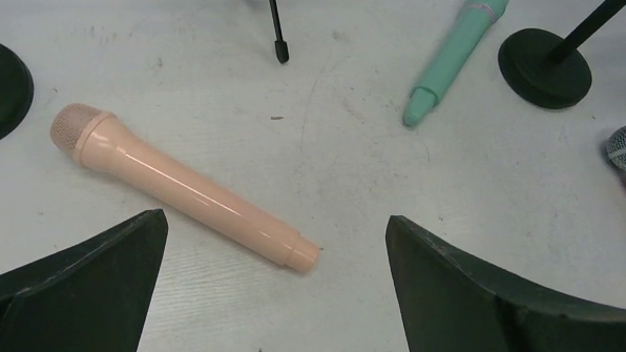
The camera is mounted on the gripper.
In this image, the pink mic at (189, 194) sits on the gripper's left.
